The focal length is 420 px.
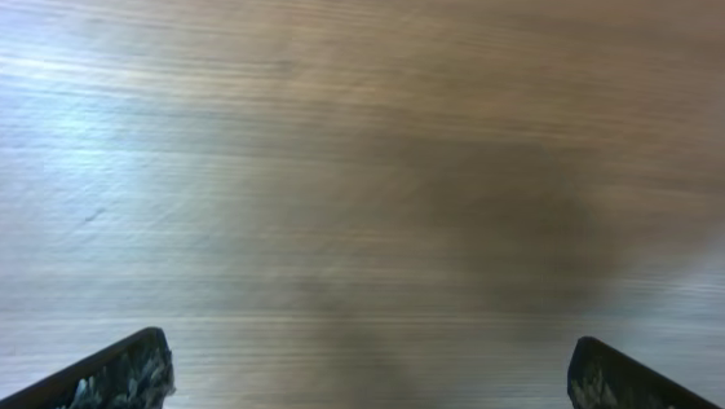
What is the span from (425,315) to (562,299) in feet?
0.212

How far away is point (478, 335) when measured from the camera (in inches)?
7.23

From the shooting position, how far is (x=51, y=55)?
166 millimetres

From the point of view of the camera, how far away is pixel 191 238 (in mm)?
171

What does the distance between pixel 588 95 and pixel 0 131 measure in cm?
24.6

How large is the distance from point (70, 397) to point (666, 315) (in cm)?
23.1

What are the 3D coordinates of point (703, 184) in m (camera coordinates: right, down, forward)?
(0.166, -0.010, 0.196)

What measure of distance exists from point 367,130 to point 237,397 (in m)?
0.123

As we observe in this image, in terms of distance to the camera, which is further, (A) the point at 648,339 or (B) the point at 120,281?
(A) the point at 648,339

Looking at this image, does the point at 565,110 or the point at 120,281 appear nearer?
the point at 120,281

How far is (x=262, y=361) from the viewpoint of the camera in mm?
174

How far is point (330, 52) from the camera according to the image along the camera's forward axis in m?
0.177

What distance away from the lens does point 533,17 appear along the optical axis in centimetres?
18.7

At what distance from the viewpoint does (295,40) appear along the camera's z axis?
176mm

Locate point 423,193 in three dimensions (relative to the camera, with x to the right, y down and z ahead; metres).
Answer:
(0.026, -0.005, 0.181)

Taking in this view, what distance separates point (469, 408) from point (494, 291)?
0.173 feet

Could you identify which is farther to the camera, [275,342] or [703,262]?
[703,262]

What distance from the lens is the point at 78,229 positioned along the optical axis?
166 millimetres

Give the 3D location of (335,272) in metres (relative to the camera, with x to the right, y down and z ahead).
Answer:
(-0.011, 0.029, 0.177)

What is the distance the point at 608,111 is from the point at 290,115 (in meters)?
0.145

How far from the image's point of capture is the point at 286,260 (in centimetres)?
17.5
